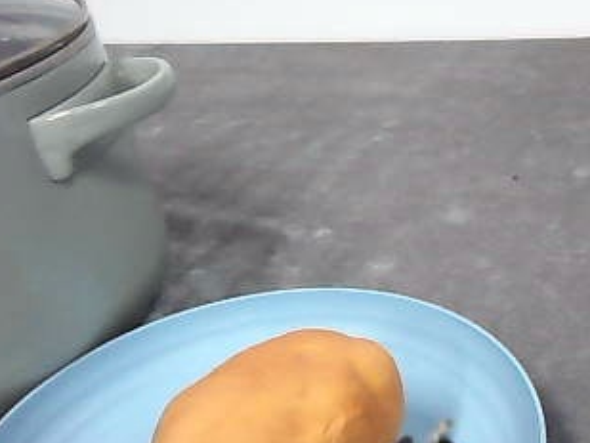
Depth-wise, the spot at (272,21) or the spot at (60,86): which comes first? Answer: the spot at (60,86)
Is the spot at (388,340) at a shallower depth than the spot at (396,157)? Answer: yes
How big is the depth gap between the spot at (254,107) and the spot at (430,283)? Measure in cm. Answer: about 27.8 centimeters
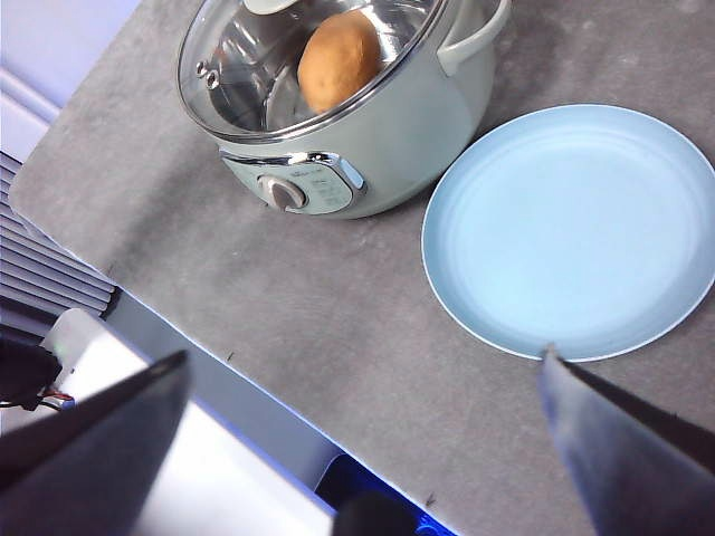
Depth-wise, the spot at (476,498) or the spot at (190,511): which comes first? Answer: the spot at (476,498)
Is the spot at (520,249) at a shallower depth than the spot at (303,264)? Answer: yes
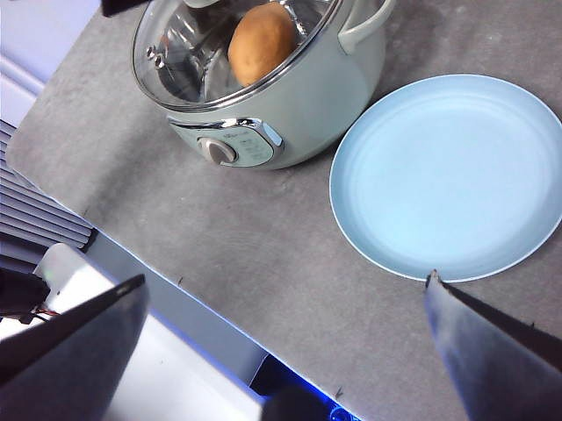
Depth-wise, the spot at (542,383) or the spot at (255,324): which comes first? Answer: the spot at (542,383)
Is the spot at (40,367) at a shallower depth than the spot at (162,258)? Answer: yes
